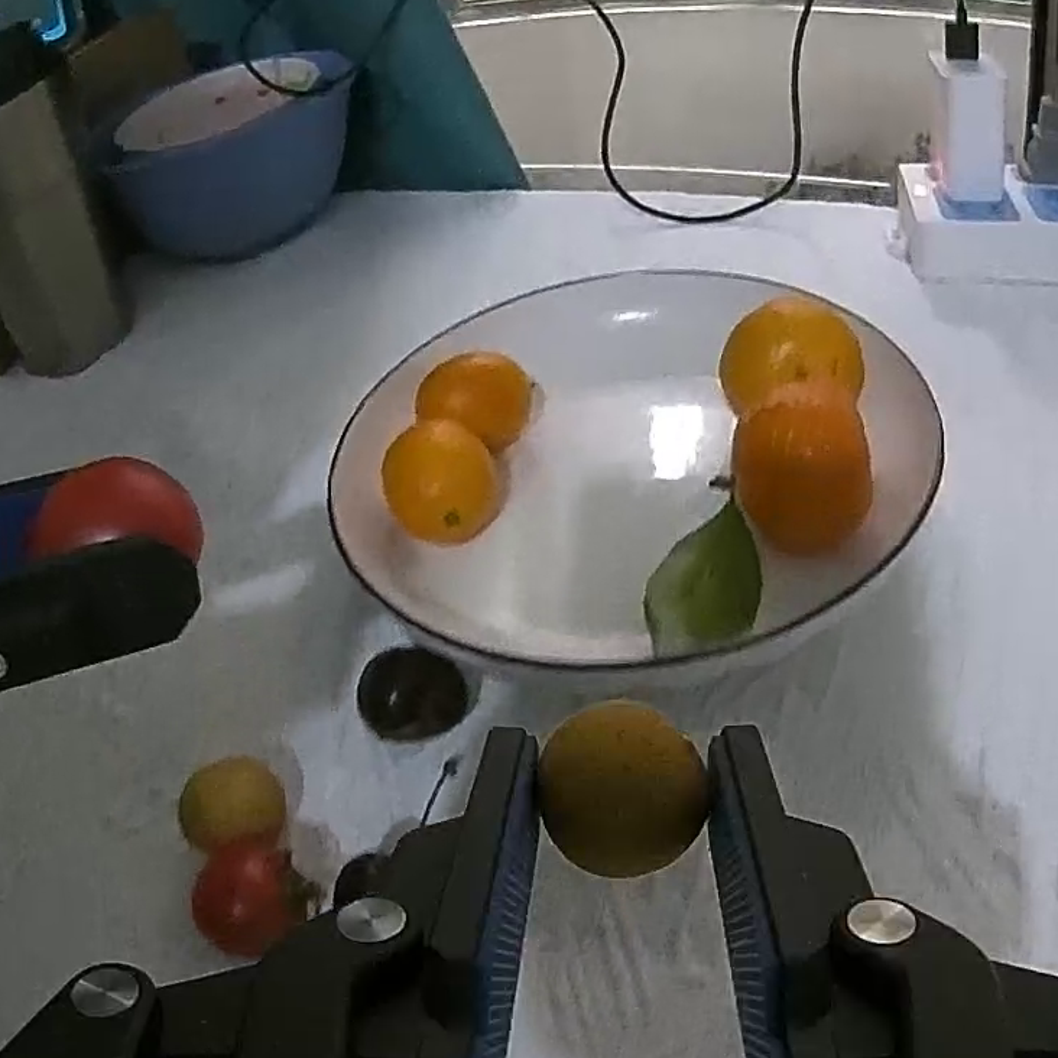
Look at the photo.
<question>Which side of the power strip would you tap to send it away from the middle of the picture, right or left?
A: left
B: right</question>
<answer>A</answer>
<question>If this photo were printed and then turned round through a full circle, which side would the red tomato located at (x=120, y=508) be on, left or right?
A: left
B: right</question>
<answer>A</answer>
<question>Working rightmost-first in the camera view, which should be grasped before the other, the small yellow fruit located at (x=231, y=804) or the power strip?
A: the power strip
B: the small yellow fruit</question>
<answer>A</answer>
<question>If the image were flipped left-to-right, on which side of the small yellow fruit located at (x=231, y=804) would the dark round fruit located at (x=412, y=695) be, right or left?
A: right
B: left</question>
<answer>B</answer>
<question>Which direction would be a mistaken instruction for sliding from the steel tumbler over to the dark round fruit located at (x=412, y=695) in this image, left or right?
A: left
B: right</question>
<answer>A</answer>
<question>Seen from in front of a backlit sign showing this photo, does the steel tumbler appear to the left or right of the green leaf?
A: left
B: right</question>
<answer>A</answer>
